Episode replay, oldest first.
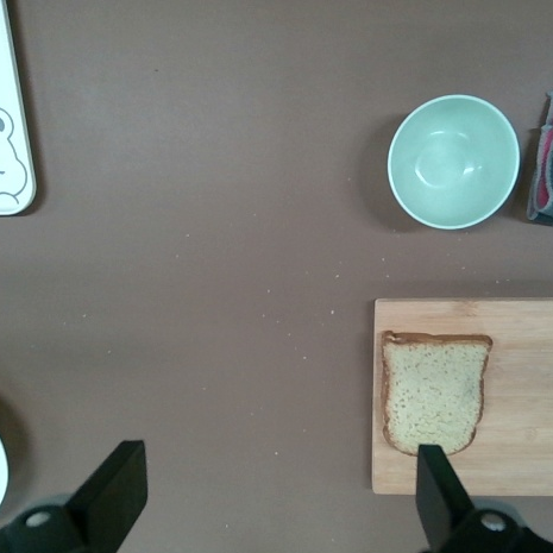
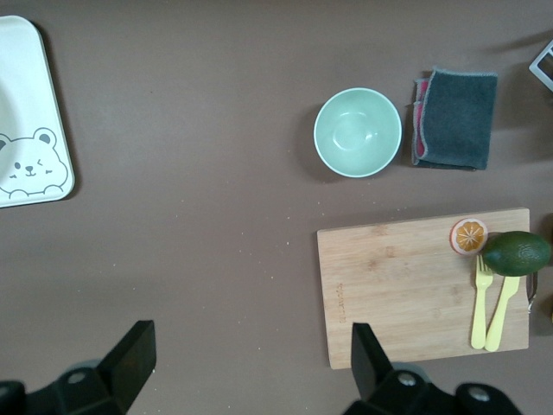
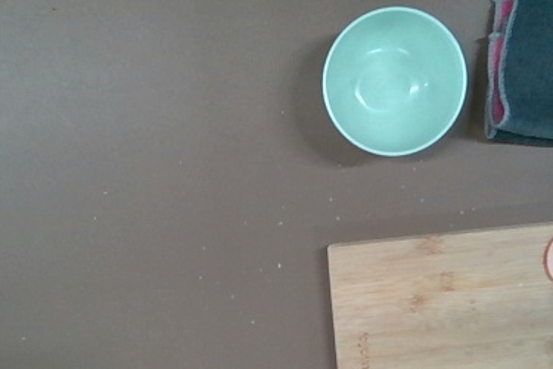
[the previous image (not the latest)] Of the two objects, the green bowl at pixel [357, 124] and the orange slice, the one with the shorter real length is the orange slice.
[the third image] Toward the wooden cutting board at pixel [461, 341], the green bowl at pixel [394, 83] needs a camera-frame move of 2.9 in to the right, 9.3 in down and 1.8 in forward.
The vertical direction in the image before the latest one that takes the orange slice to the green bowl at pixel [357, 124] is up.
